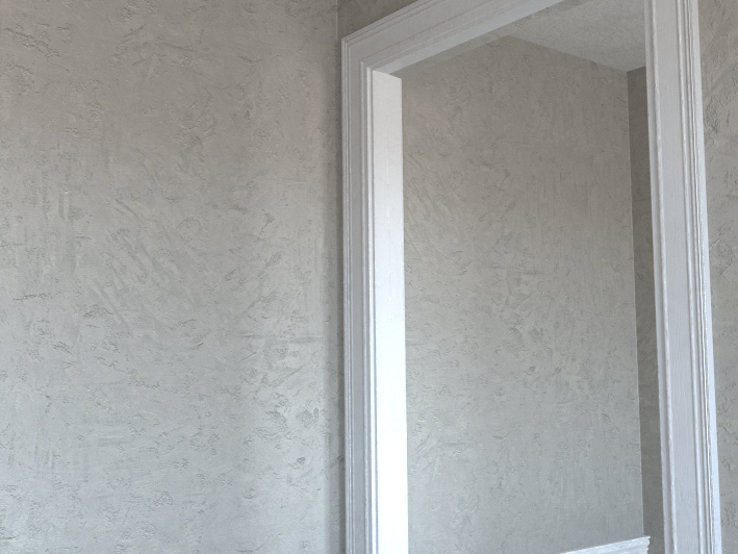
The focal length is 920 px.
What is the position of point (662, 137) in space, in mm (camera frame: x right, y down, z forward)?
(974, -461, 3045)

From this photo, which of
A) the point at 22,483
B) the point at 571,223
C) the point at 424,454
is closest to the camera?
the point at 22,483

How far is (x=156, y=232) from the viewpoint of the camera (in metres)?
3.96

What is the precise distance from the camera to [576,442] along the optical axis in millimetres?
5466

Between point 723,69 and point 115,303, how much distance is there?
8.12 feet

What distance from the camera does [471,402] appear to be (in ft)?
16.3

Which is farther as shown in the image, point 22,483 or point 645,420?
point 645,420

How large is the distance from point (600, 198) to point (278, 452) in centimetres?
278

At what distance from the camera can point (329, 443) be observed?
4.39 metres

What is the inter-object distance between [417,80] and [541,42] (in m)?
1.04

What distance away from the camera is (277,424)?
423cm

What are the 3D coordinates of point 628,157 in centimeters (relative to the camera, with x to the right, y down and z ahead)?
(170, -78, 602)

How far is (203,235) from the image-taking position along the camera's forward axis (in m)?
4.09

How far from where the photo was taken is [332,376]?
14.6 ft

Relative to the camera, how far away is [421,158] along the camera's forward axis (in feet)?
16.1

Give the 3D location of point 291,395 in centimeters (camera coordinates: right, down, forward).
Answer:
(-36, 55, 429)

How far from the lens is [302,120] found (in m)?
4.47

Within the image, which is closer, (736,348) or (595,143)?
(736,348)

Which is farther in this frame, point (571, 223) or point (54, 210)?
point (571, 223)

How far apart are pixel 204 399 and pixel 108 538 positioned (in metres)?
0.69

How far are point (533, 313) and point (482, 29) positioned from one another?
6.50 ft

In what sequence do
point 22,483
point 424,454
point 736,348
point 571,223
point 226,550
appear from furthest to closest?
1. point 571,223
2. point 424,454
3. point 226,550
4. point 22,483
5. point 736,348

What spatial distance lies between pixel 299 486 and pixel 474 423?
1.15m
